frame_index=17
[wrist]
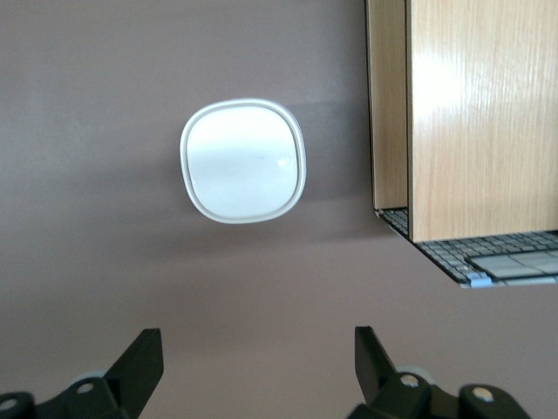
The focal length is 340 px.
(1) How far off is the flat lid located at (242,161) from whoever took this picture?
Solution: 35.7 cm
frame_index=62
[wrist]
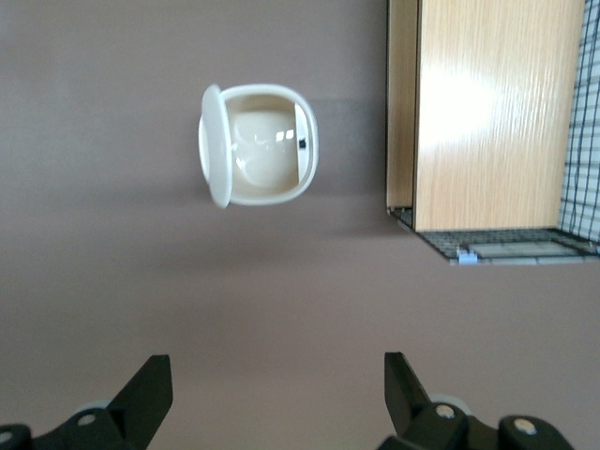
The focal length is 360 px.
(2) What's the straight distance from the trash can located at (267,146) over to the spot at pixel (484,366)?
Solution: 51.3 cm
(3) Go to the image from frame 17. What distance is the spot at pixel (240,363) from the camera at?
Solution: 57.2 cm
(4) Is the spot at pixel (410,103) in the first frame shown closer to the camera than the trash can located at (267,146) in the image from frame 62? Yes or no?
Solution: Yes
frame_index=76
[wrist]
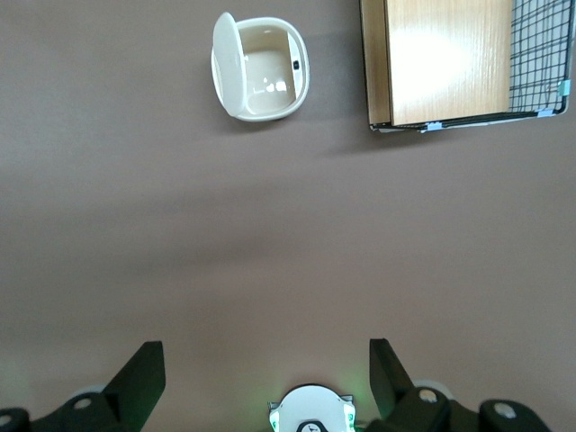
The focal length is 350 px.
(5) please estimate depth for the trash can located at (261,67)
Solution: 59.4 cm
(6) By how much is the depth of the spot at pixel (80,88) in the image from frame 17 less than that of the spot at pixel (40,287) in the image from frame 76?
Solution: 23.5 cm
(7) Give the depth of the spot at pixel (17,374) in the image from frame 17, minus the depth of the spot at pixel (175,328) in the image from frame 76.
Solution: -15.5 cm
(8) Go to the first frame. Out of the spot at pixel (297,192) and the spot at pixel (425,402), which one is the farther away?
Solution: The spot at pixel (297,192)
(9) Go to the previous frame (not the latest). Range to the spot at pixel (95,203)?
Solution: 55.9 cm
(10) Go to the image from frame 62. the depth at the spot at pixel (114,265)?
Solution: 58.0 cm
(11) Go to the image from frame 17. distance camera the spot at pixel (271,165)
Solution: 35.9 cm
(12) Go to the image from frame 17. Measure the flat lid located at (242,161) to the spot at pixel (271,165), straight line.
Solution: 3.1 cm
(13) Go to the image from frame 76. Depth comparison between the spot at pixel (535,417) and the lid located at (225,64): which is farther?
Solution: The lid located at (225,64)
